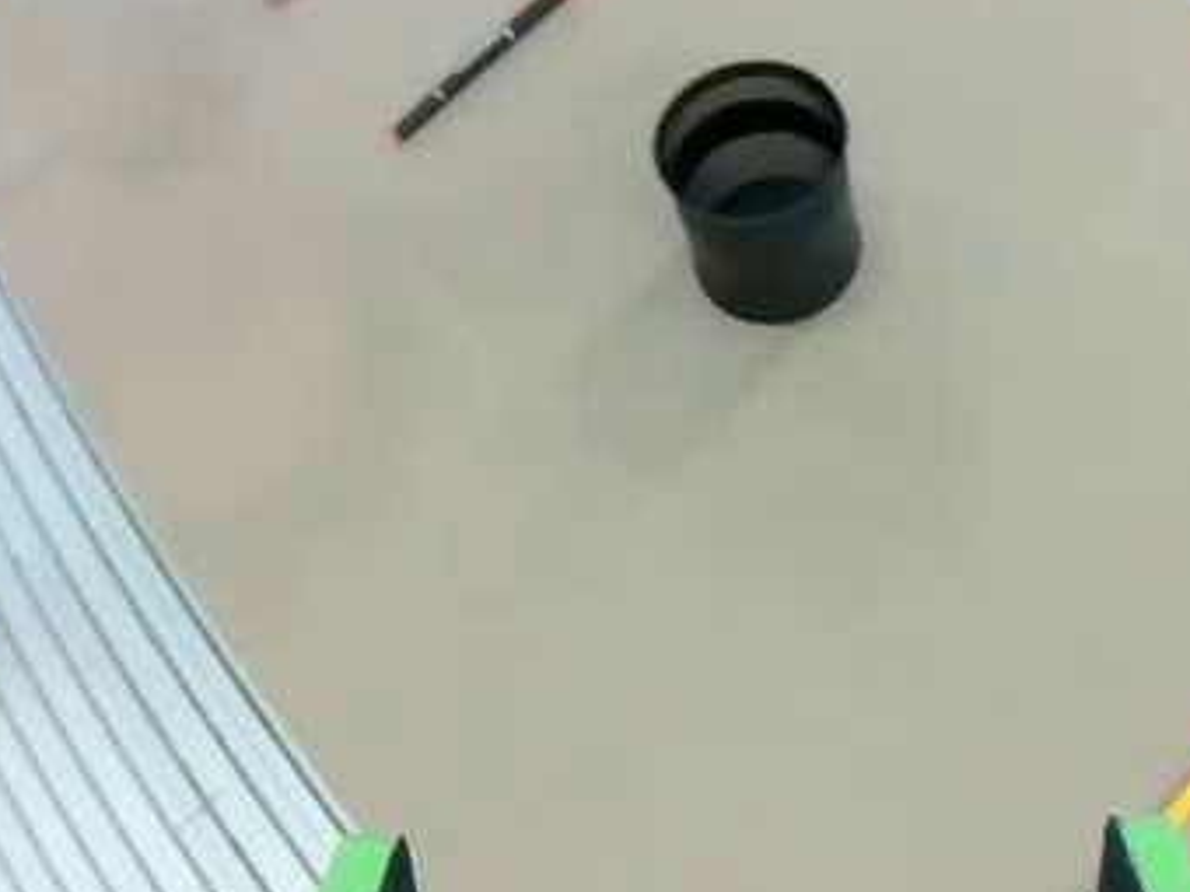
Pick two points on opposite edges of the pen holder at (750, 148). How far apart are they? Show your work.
Physical span ~ 12.1 cm
Opposite edges: (741, 63), (773, 324)
Apparent span = sqrt((773 - 741)**2 + (324 - 63)**2) = 263 px
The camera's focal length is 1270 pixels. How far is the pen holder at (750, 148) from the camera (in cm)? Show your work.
Distance = focal length * physical span / apparent span = 1270 * 12.1 / 263 = 58.4 cm
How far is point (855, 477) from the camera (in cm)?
56.8
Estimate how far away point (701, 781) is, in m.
0.535
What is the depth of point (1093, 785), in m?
0.511
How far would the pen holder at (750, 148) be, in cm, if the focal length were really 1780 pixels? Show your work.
Distance = focal length * physical span / apparent span = 1780 * 12.1 / 263 = 81.9 cm
